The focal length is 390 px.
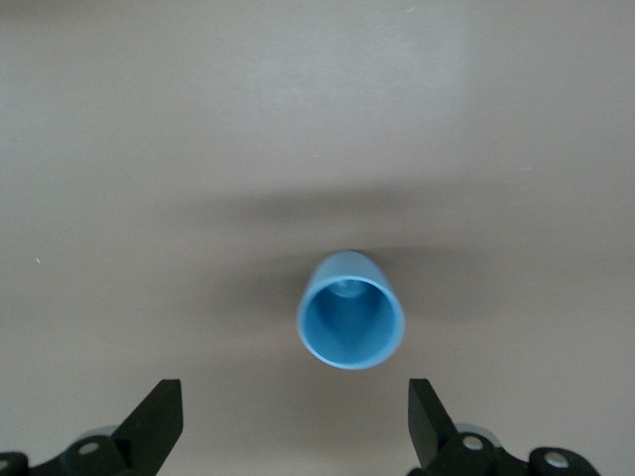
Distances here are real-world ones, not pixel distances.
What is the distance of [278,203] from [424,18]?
0.202 meters

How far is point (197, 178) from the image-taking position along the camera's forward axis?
1.192 feet

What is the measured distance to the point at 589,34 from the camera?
315 millimetres

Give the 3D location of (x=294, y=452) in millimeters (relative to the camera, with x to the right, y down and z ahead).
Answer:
(-32, 256, 465)

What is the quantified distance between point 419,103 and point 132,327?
1.219ft

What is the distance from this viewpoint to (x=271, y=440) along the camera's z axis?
0.461 m

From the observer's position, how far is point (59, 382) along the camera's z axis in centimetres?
44.3

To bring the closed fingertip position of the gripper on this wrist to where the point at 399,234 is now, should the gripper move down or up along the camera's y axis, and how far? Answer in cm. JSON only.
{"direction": "up", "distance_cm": 7.0}

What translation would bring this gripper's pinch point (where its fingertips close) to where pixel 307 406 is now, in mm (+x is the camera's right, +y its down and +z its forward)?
(-5, 127, 278)

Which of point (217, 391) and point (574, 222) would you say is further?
point (217, 391)

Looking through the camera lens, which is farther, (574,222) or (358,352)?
(574,222)

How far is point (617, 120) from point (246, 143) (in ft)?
1.080

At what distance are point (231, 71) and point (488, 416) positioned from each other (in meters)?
0.454

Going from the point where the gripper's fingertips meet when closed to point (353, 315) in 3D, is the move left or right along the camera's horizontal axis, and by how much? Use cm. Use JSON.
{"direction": "right", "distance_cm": 4.3}

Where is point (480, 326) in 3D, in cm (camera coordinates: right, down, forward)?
(16.8, 8.9, 40.3)

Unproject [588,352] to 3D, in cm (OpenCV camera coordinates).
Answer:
(28.7, 11.8, 40.8)

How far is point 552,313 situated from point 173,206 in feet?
1.309

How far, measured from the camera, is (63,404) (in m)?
0.453

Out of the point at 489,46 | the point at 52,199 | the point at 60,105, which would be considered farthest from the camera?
the point at 52,199

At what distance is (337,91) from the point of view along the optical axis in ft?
1.100

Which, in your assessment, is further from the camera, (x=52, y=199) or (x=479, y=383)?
(x=479, y=383)

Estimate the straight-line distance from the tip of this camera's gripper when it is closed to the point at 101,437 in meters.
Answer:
0.076

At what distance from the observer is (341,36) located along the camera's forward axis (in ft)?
1.054

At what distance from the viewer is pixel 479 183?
35.6 cm

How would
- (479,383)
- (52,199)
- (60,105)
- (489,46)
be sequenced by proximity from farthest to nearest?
(479,383)
(52,199)
(60,105)
(489,46)

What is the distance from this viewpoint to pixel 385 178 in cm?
35.8

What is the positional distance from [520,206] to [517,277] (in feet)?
0.239
